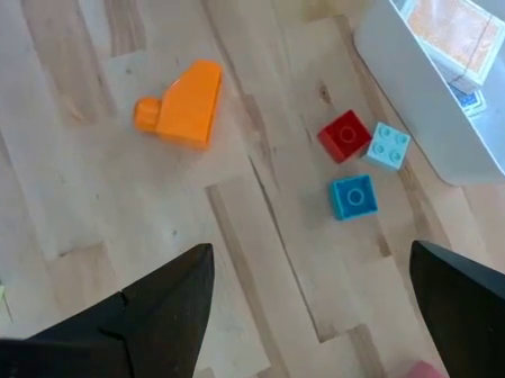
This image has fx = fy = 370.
Prompt: If I wanted my jaws lined up with the blue brick at x=353, y=201, how far would I slide sideways, in centimeters?
Response: 4.5 cm to the right

Prompt: tcp to the orange brick at x=177, y=117 along the approach axis, how far
(in centimeters)
Response: around 18.3 cm

Prompt: Using the camera on my hand, how far up or down is the orange brick at x=177, y=117 from where I point, in centimeters?
Response: 1.8 cm up

Prompt: I need to line up with the orange brick at x=177, y=117. How far sideways, in centimeters?
Response: 9.3 cm to the left

Prompt: Quick check: fingertips to the blue brick at x=353, y=201, along the approach axis, how far, in centimeters?
Response: around 18.7 cm

